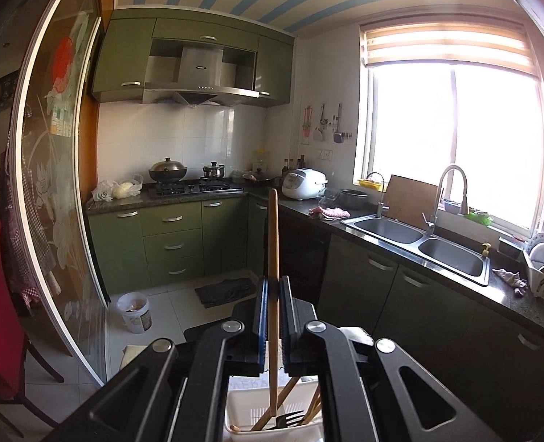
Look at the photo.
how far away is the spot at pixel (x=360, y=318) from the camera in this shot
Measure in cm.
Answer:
98.8
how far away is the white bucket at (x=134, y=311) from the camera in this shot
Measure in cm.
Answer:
114.3
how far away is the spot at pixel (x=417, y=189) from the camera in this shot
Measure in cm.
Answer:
116.2
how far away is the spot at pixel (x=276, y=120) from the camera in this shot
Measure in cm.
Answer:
218.1
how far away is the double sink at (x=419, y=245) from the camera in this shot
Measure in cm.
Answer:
88.8
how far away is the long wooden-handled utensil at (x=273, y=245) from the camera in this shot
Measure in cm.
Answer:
13.3
